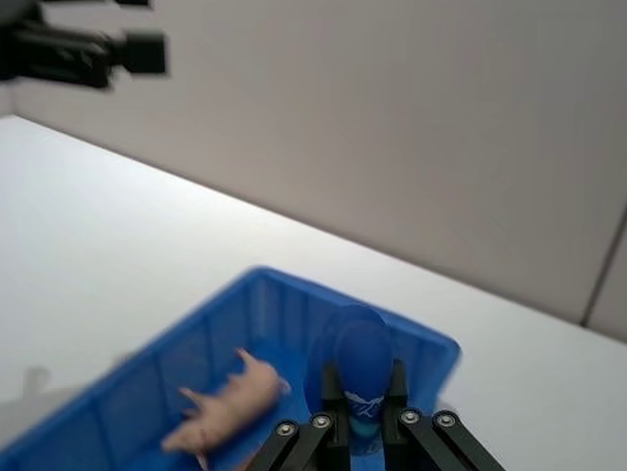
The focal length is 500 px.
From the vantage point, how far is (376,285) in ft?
1.67

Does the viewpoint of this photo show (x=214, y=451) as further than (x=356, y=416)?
Yes

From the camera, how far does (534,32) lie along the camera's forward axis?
0.40m

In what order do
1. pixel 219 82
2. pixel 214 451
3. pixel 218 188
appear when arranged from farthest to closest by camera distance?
pixel 218 188 > pixel 219 82 > pixel 214 451

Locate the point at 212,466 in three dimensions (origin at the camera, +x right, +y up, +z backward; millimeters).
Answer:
(-65, -149, -323)

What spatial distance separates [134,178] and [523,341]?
20.84 inches

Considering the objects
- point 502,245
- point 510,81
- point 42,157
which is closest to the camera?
point 510,81

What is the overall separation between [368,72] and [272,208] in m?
0.22

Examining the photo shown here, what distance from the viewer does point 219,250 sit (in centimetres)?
55.7

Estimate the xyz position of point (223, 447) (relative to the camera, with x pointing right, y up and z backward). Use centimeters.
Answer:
(-5.9, -14.0, -33.3)

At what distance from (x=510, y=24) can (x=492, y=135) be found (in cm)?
9.4

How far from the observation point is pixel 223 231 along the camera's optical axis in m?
0.59

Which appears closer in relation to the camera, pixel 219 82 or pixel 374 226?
pixel 374 226

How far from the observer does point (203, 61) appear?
612mm

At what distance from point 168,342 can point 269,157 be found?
0.33 m

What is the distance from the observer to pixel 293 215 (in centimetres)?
62.3

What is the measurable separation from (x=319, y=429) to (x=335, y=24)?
444mm

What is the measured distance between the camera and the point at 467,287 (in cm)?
50.5

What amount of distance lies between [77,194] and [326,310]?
430mm

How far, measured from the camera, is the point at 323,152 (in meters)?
0.56

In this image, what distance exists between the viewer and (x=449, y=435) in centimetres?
13.4

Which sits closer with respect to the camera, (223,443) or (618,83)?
(223,443)

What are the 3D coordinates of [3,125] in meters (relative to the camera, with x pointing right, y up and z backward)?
(-0.498, 0.176, -0.841)
